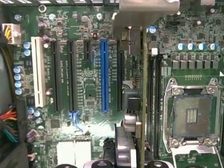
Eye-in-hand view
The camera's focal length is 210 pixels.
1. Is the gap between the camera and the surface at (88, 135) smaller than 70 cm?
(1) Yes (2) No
1
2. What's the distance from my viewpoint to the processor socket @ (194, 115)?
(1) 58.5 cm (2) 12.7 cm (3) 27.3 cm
3
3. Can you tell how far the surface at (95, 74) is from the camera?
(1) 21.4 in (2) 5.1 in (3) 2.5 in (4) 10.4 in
4
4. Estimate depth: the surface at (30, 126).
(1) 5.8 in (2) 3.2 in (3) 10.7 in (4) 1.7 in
3
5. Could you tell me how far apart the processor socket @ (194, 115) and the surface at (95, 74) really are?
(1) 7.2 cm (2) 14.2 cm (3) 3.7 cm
2
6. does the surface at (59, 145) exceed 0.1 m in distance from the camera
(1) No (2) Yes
2
